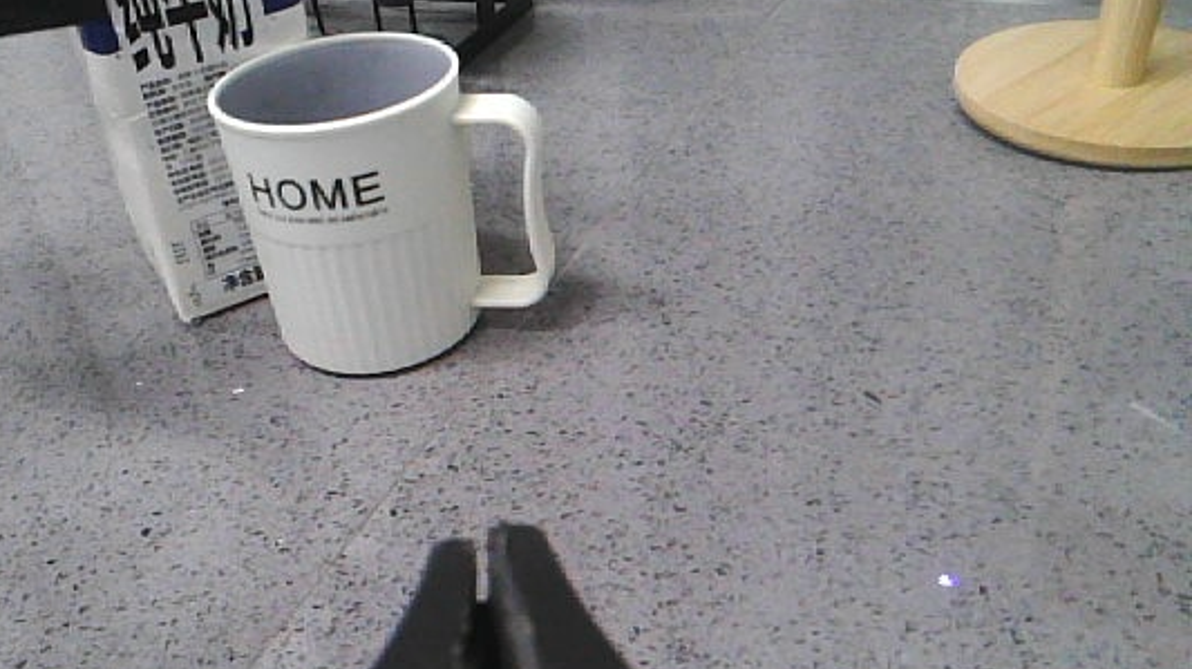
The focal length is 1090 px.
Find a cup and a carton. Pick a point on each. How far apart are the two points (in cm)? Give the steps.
Cup: at (361, 204), depth ≈ 33.6 cm
Carton: at (177, 72), depth ≈ 37.3 cm
Offset in the image plane ≈ 8.2 cm
Depth offset = 37.3 − 33.6 = 3.7 cm
Total distance = √(offset in the image plane² + depth offset²) = √(8.2² + 3.7²) = 9.0 cm
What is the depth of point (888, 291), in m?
0.380
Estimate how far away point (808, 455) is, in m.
0.318
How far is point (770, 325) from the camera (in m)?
0.373
